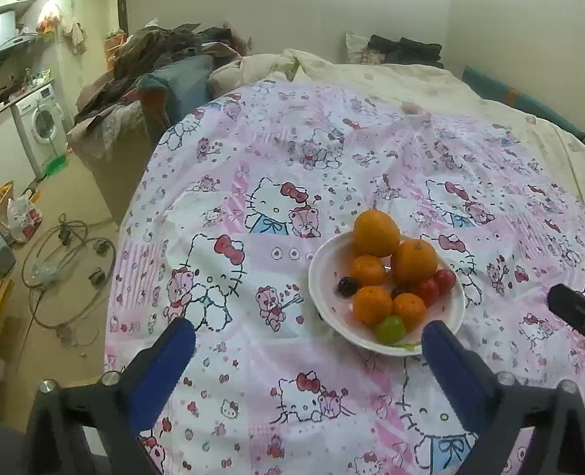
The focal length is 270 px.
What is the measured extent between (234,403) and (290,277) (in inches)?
6.32

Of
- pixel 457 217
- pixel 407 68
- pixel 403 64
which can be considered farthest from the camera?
pixel 403 64

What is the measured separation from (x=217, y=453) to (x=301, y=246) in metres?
0.266

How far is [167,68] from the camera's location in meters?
0.428

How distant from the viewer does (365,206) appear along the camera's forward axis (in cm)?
40.4

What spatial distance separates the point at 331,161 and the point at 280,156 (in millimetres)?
102

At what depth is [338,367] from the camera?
0.802 feet

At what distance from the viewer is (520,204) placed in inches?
16.28

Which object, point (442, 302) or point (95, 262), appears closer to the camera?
point (442, 302)

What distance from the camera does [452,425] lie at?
18.2 centimetres

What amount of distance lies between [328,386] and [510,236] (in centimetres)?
39.2

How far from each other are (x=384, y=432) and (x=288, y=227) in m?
0.284

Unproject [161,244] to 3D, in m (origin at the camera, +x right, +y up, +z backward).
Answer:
(-0.185, -0.009, -0.346)

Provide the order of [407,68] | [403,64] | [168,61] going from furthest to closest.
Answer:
[403,64]
[407,68]
[168,61]

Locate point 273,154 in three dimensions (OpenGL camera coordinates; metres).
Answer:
(-0.038, 0.158, -0.491)

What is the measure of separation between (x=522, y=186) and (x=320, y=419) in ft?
2.274

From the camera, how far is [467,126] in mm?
721

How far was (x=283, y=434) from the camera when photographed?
0.188 meters

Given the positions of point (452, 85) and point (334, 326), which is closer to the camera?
point (334, 326)

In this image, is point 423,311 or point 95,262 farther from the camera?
point 95,262

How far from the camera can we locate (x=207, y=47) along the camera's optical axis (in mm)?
725

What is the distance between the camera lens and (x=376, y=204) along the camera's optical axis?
0.422 m

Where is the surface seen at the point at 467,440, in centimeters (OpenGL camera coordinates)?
(16.9, -20.0, -16.3)
